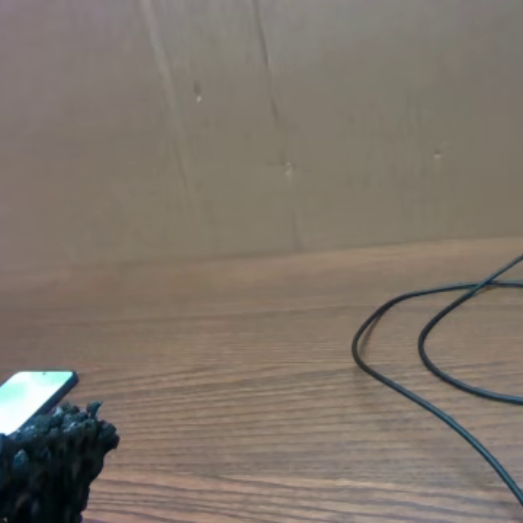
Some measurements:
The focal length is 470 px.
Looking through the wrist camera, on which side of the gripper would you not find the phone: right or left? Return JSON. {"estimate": "right"}
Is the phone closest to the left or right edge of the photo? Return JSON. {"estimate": "left"}
